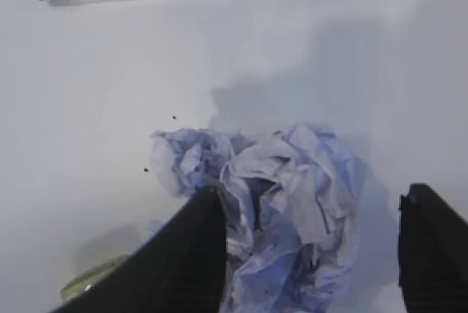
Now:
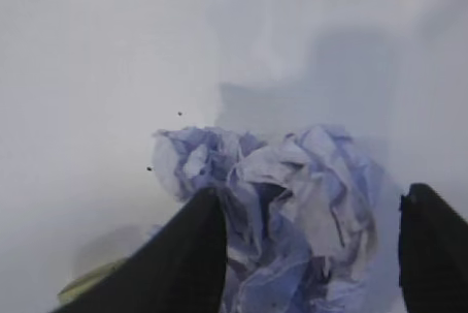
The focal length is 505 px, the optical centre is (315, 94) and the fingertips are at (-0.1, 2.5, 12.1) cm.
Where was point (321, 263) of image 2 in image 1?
[309, 252]
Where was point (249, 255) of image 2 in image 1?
[243, 246]
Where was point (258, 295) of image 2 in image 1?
[251, 283]
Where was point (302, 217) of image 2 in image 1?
[290, 207]
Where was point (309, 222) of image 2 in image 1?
[297, 212]
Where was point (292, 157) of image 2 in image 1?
[279, 152]
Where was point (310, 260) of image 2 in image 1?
[300, 250]
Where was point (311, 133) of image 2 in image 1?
[297, 130]
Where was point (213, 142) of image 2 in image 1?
[207, 142]
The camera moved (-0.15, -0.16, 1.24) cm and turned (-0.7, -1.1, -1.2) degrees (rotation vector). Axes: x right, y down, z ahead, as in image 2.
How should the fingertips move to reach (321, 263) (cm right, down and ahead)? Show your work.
Match in image 1: (309, 252)
Lens distortion: small
With the camera's turn undone = (309, 252) rotated by (0.7, 1.1, 1.2) degrees = (315, 245)
Shift in y = 245 − 263 = -18 px
Pixels from centre = 245 − 94 = 151 px
Depth = (focal length × move down − pixels from centre × move ahead) ÷ shift = (505 × (-0.16) − 151 × 1.24) ÷ (-18) = (-80.8 − 187.24) ÷ (-18) = -268.04 ÷ (-18) = 14.9 cm
Right of the camera = (x − centre x) × depth ÷ focal length = (321 − 315) × 14.9 ÷ 505 = 0.2 cm
Down from the camera = (y − centre y) × depth ÷ focal length = (263 − 94) × 14.9 ÷ 505 = 5.0 cm
From the fingertips = (right, down, depth) − fingertips = (0.2, 5.0, 14.9) − (-0.1, 2.5, 12.1) = (0.3, 2.5, 2.8) cm
Is that point where the fingertips would close? no
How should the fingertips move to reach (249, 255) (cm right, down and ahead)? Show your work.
Match in image 1: (243, 246)
Lens distortion: small
With the camera's turn undone = (243, 246) rotated by (0.7, 1.1, 1.2) degrees = (250, 237)
Shift in y = 237 − 255 = -18 px
Pixels from centre = 237 − 94 = 143 px
Depth = (focal length × move down − pixels from centre × move ahead) ÷ shift = (505 × (-0.16) − 143 × 1.24) ÷ (-18) = (-80.8 − 177.32) ÷ (-18) = -258.12 ÷ (-18) = 14.3 cm
Right of the camera = (x − centre x) × depth ÷ focal length = (249 − 315) × 14.3 ÷ 505 = -1.9 cm
Down from the camera = (y − centre y) × depth ÷ focal length = (255 − 94) × 14.3 ÷ 505 = 4.6 cm
From the fingertips = (right, down, depth) − fingertips = (-1.9, 4.6, 14.3) − (-0.1, 2.5, 12.1) = (-1.8, 2.1, 2.2) cm
Is that point where the fingertips would close? no
